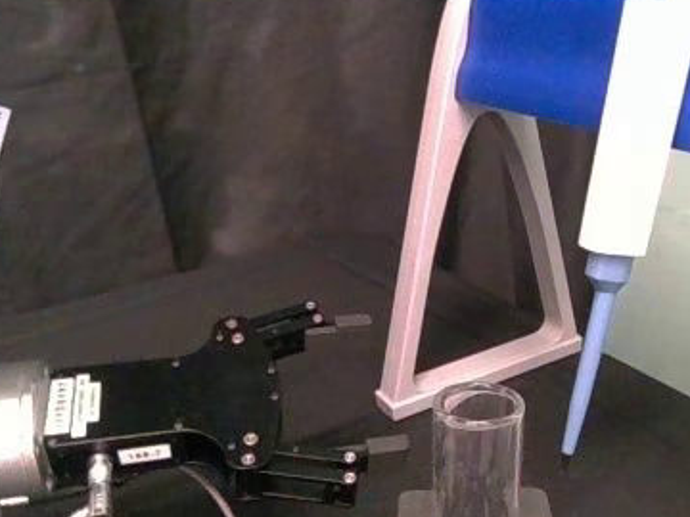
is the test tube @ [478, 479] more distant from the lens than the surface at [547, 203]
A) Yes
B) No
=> B) No
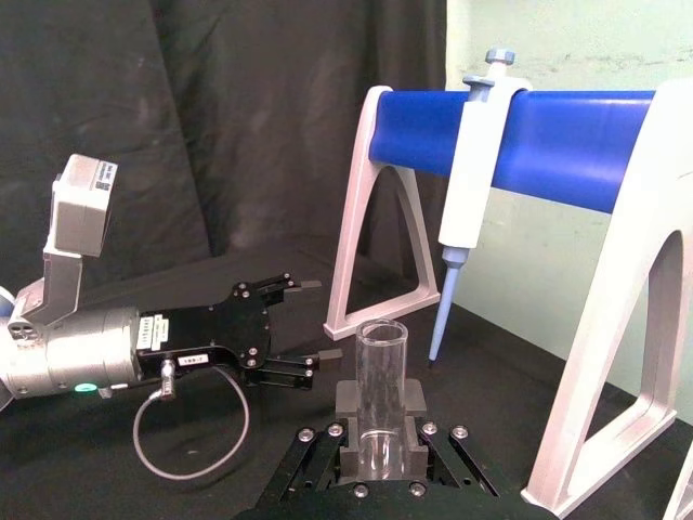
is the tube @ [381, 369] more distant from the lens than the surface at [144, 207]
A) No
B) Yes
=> A) No
